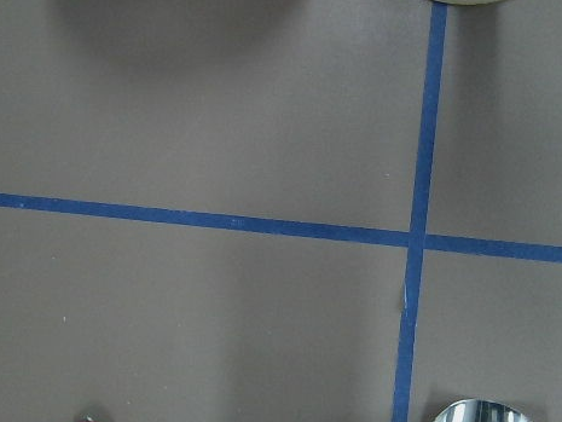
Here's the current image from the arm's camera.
please estimate depth for the surface at 378,398
1) 35.3 centimetres 2) 18.9 centimetres
1

How far from the camera would you say the surface at 1,299 is?
1) 28.4 centimetres 2) 59.9 centimetres 3) 87.0 centimetres 4) 41.3 centimetres
4

The surface at 305,61 is how far from the camera?
1) 38.3 centimetres 2) 18.3 centimetres 3) 8.7 centimetres 4) 4.2 centimetres
1

What depth does the camera see the surface at 358,385 at?
1) 35.6 centimetres 2) 64.3 centimetres 3) 19.8 centimetres 4) 10.9 centimetres
1

